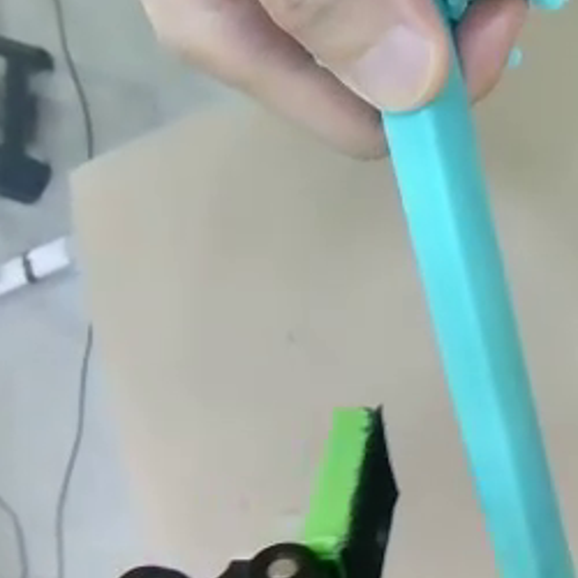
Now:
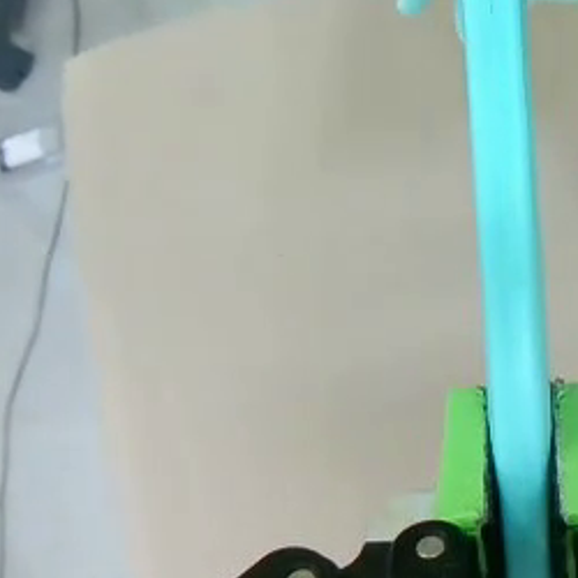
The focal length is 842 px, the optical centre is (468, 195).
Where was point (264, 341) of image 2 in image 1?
[285, 422]
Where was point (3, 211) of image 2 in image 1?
[36, 321]
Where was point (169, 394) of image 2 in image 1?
[200, 481]
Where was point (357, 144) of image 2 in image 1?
[353, 224]
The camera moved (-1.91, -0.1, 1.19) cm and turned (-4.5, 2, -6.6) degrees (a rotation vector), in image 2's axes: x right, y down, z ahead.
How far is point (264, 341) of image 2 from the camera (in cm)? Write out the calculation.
In image 1: (285, 422)
Lens distortion: too large to triangulate
Depth ≈ 42.5 cm
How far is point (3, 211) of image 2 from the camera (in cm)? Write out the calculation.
In image 1: (36, 321)
Lens distortion: too large to triangulate
Depth ≈ 147.9 cm
